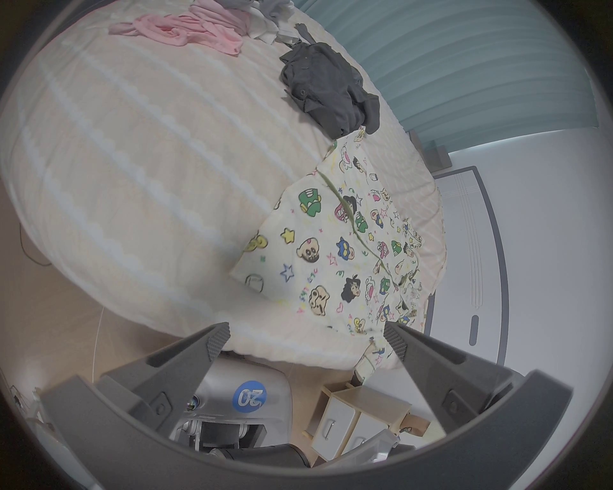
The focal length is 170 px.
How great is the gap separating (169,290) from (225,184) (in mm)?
136

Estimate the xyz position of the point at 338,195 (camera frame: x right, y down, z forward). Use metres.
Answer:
(0.061, -0.094, 0.299)

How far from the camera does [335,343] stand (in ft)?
0.90

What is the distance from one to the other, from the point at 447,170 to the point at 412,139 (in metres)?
0.42

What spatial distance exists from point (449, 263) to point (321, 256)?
0.98 m

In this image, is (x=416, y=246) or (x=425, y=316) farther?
(x=425, y=316)

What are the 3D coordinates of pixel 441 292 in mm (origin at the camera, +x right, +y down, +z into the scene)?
(766, 268, 749)

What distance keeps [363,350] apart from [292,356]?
0.616ft

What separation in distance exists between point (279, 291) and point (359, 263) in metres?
0.20

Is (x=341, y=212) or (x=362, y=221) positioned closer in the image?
(x=341, y=212)

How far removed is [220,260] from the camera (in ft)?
0.56

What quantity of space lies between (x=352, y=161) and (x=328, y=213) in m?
0.18

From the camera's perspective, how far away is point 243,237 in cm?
19.2

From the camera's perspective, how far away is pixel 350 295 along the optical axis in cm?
30.7

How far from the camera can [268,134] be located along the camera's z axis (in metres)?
0.23

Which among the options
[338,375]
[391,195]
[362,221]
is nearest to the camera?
[362,221]

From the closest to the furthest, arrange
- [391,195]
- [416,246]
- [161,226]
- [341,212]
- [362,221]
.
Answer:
[161,226] < [341,212] < [362,221] < [391,195] < [416,246]

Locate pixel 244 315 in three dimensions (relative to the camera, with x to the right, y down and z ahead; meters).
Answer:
(-0.074, 0.084, 0.183)

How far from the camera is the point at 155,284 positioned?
0.13 m

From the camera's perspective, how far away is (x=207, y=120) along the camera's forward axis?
0.17 metres

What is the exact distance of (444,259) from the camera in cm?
63.3

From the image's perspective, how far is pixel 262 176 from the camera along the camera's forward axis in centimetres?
21.6
